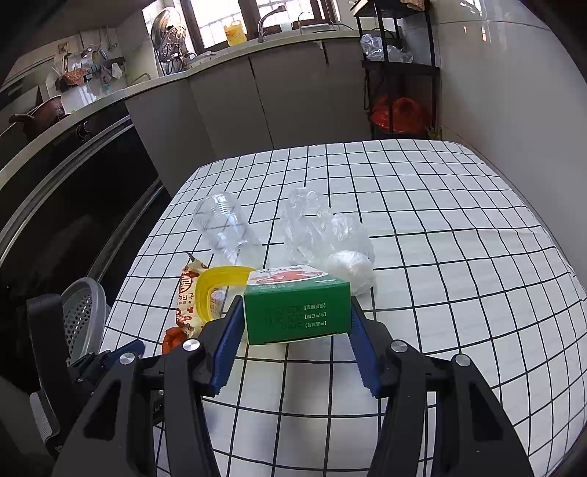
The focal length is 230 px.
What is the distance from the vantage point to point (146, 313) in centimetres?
24.2

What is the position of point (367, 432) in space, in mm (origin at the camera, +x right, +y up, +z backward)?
(55, -137, -123)

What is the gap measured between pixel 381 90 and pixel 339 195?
914 millimetres

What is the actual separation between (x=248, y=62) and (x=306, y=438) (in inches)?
49.64

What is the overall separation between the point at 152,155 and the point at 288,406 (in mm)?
928

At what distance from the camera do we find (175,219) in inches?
15.03

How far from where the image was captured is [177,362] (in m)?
0.06

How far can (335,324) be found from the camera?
0.10 m

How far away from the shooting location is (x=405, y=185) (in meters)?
0.31

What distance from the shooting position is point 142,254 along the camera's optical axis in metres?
0.33

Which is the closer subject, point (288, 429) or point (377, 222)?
point (288, 429)

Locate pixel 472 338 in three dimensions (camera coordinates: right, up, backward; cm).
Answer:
(16.2, -8.0, -14.7)

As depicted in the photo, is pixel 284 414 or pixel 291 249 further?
pixel 291 249

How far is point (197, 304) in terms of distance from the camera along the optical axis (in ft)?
0.66

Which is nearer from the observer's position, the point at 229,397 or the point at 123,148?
the point at 229,397

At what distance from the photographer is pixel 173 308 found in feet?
0.79

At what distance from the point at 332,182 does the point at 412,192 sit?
0.13m

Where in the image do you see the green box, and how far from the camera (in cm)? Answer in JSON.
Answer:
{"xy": [297, 312], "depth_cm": 10.0}
